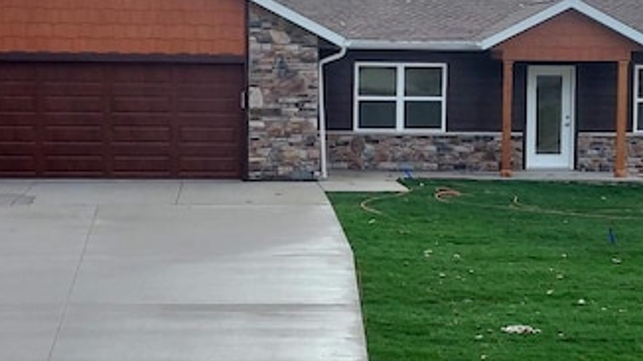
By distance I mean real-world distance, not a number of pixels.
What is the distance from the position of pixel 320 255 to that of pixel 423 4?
1030 centimetres

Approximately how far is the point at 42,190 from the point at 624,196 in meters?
9.09

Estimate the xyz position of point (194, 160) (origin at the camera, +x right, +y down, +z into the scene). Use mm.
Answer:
(-2050, -324, 17815)

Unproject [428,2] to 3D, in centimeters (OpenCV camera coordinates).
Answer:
(213, -351, 2150)

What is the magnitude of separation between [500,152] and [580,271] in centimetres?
811

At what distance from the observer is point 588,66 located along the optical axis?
19.9m

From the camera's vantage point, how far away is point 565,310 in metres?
10.3

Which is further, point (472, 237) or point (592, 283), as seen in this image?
point (472, 237)

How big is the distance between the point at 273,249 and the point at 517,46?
25.9 ft

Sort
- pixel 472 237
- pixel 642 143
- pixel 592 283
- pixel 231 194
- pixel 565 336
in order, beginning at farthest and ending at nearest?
pixel 642 143 → pixel 231 194 → pixel 472 237 → pixel 592 283 → pixel 565 336

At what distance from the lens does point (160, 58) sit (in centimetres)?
1744

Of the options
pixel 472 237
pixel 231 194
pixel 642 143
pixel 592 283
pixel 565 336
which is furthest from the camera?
pixel 642 143

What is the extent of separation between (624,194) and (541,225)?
3.96 metres

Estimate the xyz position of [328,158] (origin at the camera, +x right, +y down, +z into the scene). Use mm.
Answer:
(126, -392, 19710)

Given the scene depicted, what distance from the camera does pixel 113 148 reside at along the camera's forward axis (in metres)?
17.7

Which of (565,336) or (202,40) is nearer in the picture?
(565,336)

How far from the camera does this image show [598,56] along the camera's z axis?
61.2ft

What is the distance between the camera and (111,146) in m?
17.6

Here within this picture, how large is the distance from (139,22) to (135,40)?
29cm

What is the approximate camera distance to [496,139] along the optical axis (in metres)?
19.8

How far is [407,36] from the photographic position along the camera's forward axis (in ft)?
63.9

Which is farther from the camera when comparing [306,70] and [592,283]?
[306,70]

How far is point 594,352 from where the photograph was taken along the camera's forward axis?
9130 mm
